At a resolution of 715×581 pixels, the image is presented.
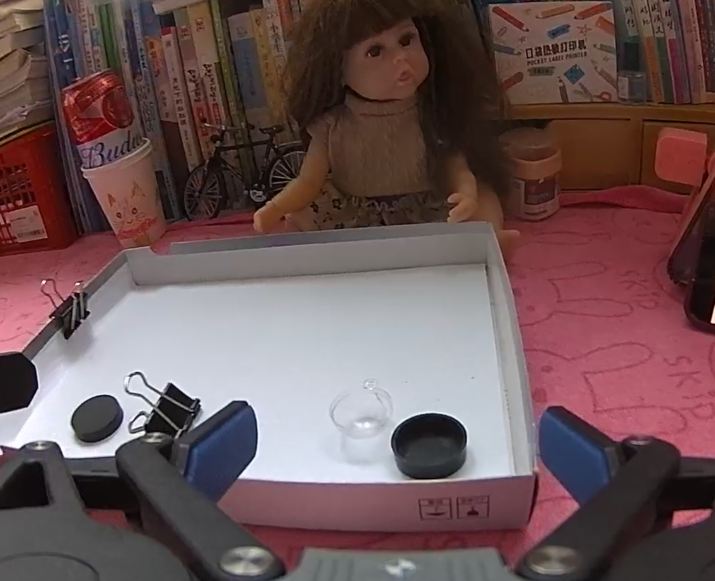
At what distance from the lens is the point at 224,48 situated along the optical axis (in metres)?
0.504

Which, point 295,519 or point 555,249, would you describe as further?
point 555,249

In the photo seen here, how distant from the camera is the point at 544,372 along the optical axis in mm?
273

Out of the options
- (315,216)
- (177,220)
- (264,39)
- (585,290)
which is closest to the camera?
(585,290)

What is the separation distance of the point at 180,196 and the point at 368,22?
31.8 cm

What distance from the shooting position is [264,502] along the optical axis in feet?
0.649

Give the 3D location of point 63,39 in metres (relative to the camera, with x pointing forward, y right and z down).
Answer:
(0.467, -0.330, -0.271)

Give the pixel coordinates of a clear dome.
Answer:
(363, 413)

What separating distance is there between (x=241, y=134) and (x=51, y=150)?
24.1 centimetres

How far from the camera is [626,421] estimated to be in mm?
229

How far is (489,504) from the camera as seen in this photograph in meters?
0.182

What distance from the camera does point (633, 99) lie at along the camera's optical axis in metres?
0.422

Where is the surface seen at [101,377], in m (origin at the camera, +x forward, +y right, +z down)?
(0.319, -0.171, 0.058)

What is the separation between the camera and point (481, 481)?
0.176 m

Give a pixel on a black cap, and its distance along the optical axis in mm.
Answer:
(431,445), 229 mm

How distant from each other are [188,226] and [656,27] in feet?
1.692

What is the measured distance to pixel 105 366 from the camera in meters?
0.330

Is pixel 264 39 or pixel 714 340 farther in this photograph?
pixel 264 39

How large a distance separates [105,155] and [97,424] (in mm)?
299
